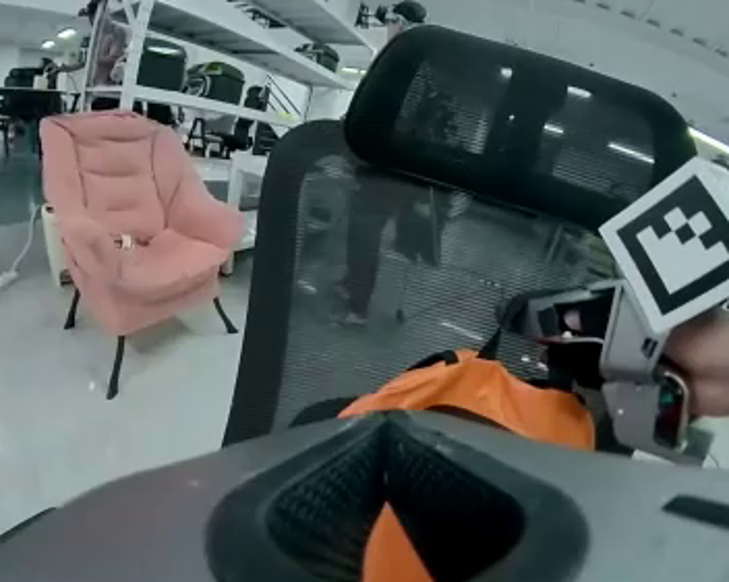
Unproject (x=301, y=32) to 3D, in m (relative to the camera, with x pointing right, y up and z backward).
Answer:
(-0.566, 2.219, -2.160)

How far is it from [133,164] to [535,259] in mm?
1498

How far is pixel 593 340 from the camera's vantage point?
0.183 meters

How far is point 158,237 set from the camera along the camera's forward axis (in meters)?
1.183

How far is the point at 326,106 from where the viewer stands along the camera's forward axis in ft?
8.596

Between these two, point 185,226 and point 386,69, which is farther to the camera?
point 185,226

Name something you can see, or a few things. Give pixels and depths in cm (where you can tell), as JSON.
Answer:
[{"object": "bag", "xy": [479, 396]}, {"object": "pink armchair", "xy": [133, 218], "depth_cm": 112.7}]

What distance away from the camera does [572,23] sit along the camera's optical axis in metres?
1.957

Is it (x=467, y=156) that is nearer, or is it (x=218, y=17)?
(x=467, y=156)

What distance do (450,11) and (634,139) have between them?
150.10 inches

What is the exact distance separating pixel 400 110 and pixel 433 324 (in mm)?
217

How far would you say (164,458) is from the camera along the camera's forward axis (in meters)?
0.841

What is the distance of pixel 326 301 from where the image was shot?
34.7 centimetres

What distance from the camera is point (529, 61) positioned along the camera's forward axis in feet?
0.825

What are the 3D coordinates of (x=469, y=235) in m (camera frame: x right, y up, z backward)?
(0.110, 0.058, -0.315)

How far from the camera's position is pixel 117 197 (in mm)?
1058

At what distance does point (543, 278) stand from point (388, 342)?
180 millimetres
